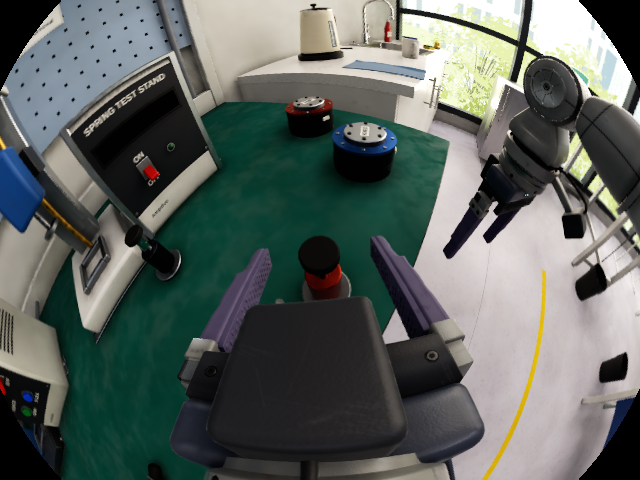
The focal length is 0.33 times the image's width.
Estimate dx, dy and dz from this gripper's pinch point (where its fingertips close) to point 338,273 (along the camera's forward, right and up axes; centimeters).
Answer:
(-0.3, 1.5, -1.7)

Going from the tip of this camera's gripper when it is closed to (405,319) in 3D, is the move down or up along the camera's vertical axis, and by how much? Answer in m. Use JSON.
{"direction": "down", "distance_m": 0.029}

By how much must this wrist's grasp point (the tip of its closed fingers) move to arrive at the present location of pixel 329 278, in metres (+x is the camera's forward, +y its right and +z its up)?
(-0.005, 0.007, -0.020)

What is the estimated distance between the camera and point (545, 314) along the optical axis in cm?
77.2

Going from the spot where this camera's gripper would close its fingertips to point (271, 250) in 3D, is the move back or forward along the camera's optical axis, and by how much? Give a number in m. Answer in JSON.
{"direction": "forward", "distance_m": 0.067}

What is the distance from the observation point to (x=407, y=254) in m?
0.22

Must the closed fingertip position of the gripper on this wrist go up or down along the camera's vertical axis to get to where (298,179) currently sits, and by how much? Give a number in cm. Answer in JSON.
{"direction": "up", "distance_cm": 9.6}

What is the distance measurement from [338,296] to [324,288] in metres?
0.04

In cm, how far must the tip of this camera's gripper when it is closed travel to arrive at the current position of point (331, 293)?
3.6

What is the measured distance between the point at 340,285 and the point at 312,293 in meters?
0.03

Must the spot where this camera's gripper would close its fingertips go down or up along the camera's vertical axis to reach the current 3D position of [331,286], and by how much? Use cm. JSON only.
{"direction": "down", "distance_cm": 2.6}

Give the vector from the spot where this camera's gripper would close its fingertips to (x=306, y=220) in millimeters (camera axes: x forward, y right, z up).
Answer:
(85, -16, 33)

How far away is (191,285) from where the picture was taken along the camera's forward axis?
0.718 ft

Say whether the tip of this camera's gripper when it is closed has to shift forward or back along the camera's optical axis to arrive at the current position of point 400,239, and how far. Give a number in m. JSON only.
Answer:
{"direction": "forward", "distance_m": 0.059}

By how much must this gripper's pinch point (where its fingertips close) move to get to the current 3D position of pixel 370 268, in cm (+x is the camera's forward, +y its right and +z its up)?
(4.4, 5.2, -2.0)

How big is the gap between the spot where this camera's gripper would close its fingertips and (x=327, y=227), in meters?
0.08

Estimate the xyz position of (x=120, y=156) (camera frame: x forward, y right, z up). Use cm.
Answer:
(17.0, -25.4, 10.6)

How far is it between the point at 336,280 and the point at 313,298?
0.04 metres

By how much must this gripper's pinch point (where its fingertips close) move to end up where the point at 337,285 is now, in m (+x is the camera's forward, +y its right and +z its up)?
(-0.003, 0.014, -0.027)

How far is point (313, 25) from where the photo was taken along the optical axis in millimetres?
468
